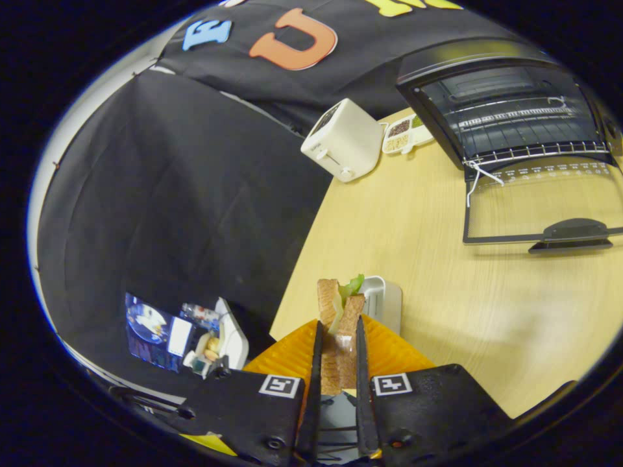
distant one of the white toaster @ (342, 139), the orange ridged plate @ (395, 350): white toaster
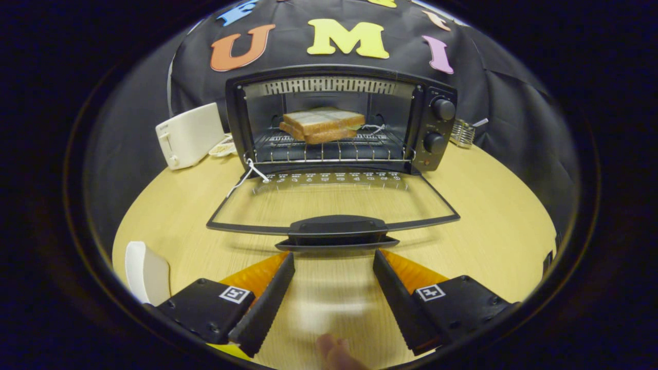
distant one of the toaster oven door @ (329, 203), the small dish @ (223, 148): small dish
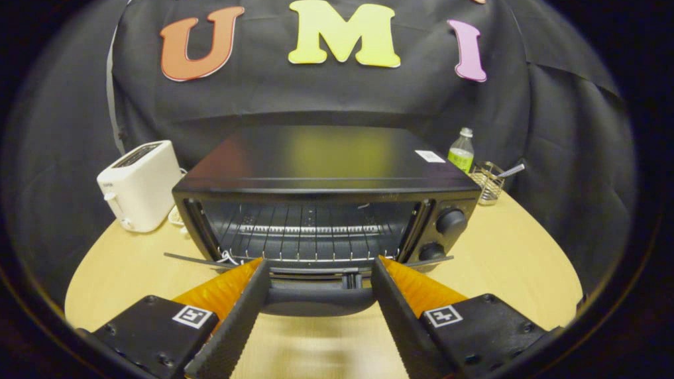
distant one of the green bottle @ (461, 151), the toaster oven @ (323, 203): green bottle
